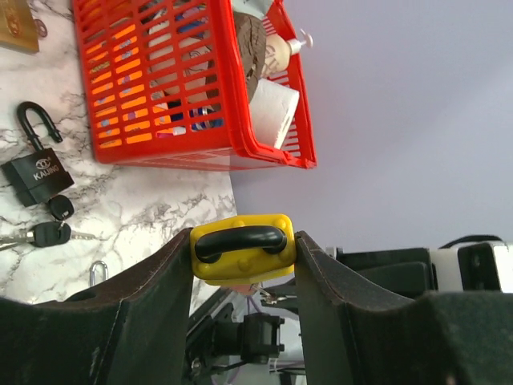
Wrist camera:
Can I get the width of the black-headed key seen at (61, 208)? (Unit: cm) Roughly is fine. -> 2cm.
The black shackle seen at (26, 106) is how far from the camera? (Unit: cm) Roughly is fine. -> 34cm.
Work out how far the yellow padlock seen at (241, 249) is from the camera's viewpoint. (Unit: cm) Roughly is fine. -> 12cm.
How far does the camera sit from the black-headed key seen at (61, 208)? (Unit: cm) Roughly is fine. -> 35cm.
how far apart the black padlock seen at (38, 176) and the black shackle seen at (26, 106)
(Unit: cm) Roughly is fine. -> 8cm.
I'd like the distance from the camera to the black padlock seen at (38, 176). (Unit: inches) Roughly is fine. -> 13in.
